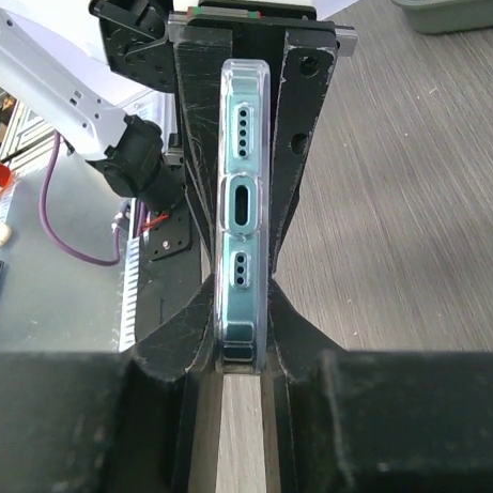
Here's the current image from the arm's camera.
longest dimension the phone at (242,228)
Measure in cm. Estimated 7.8 centimeters.
3 centimeters wide hole, the phone at (242,228) pass or not Yep.
